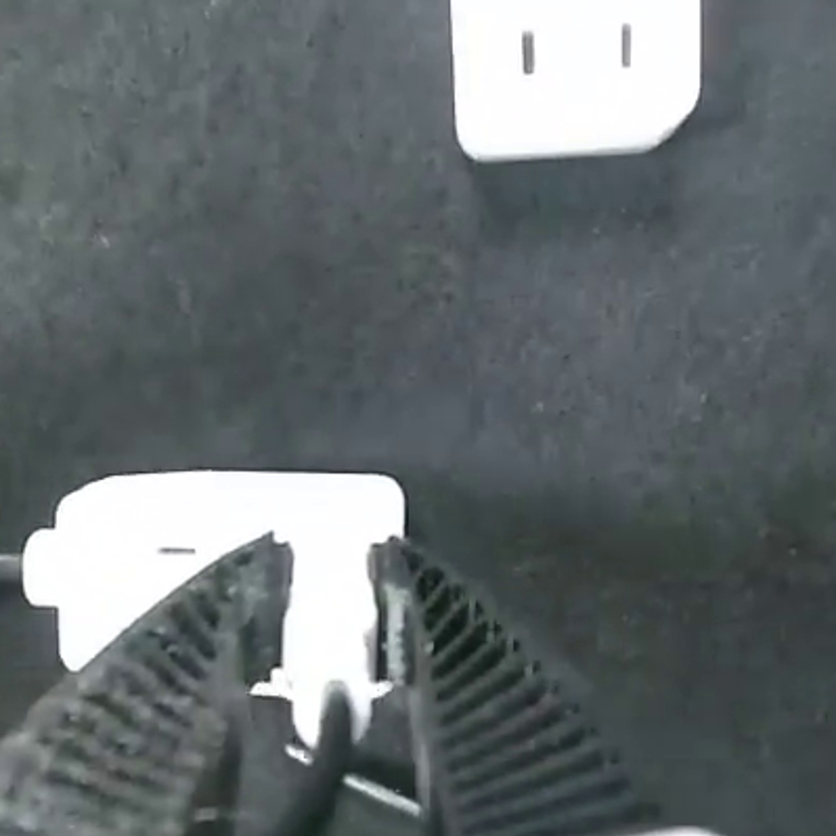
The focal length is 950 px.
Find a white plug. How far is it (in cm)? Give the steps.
Location: (575, 47)
Edges: (453, 57), (700, 57)
Apparent span = 700 - 453 = 247 px
Real span ~ 3.1 cm
Distance from the camera = focal length * real span / apparent span = 950 * 3.1 / 247 = 11.9 cm
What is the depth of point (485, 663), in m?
0.108
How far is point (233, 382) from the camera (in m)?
0.147
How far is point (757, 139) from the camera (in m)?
0.132
